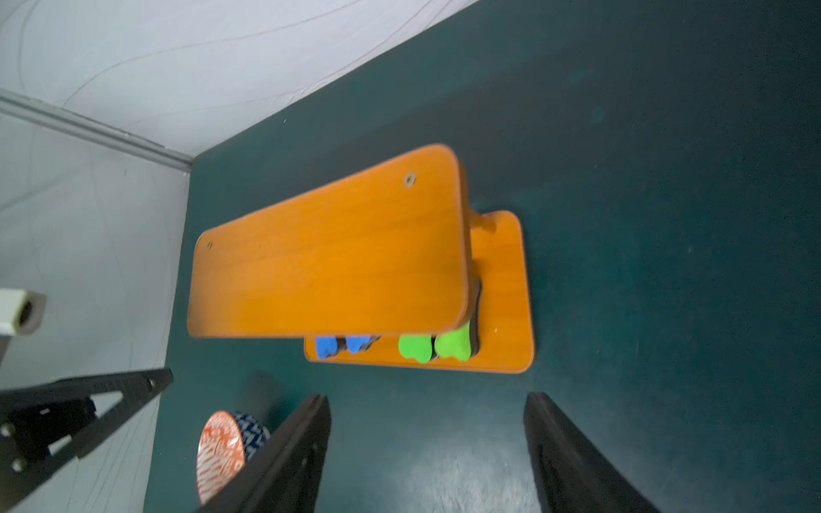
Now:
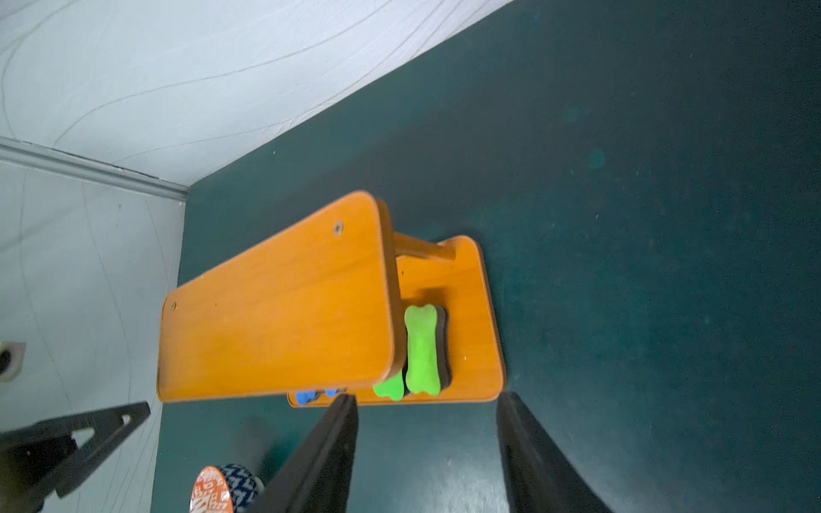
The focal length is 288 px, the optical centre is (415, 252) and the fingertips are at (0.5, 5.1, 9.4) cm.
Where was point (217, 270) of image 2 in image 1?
[262, 213]
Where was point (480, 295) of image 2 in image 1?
[518, 271]
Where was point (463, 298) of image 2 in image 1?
[498, 272]
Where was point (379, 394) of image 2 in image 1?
[404, 355]
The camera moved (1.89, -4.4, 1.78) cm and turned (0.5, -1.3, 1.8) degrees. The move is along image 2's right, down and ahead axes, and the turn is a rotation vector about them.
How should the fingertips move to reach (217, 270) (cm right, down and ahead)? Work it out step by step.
Match in image 1: (262, 213)
Lens distortion: small, but non-square pixels can throw off triangulation
Depth ≈ 24.9 cm
Right of the camera = (x - centre x) × depth / focal length = (217 - 415) × 24.9 / 288 = -17.1 cm
Down from the camera = (y - centre y) × depth / focal length = (270 - 252) × 24.9 / 288 = 1.6 cm
Offset = (right, down, depth) - fingertips = (-17.1, 1.6, 24.9) - (0.5, 5.1, 9.4) = (-17.6, -3.5, 15.5) cm
Would closing now pinch that exact spot? no
